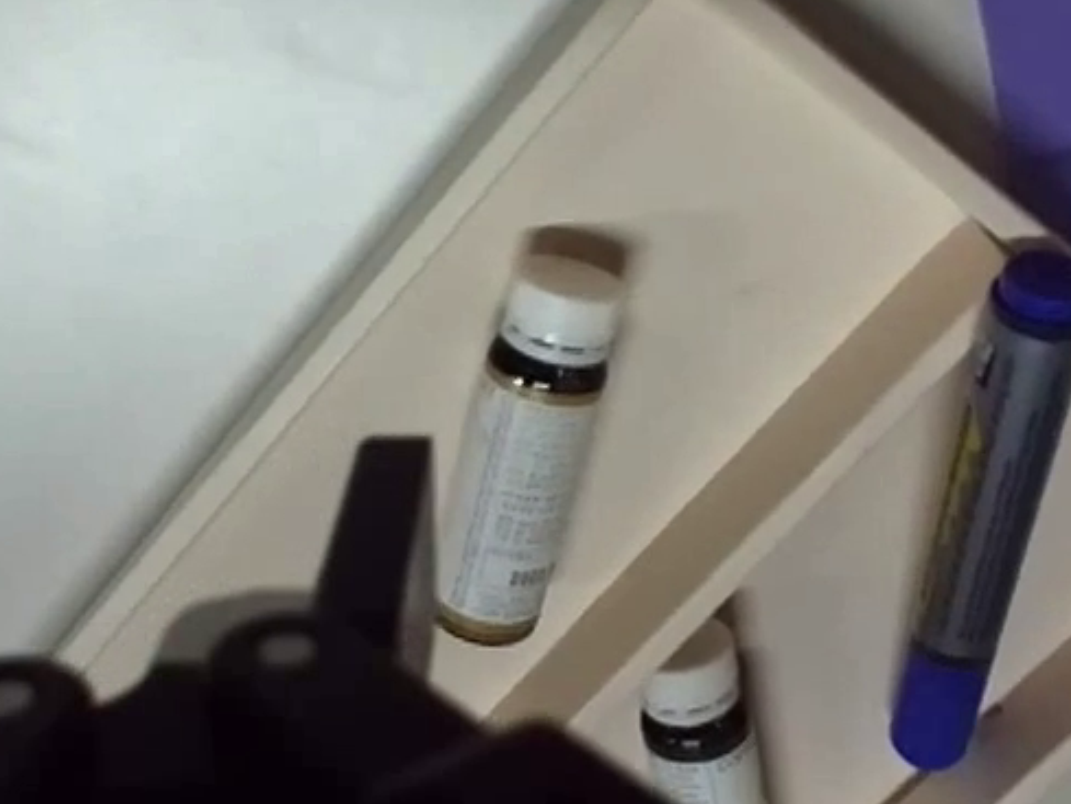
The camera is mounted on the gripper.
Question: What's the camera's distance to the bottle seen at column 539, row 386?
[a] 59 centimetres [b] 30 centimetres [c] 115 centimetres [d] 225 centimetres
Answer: b

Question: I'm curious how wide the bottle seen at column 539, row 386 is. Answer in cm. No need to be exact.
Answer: 2 centimetres

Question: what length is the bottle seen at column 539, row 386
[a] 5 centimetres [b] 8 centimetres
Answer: b

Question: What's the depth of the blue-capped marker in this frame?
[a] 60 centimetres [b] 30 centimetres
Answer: b

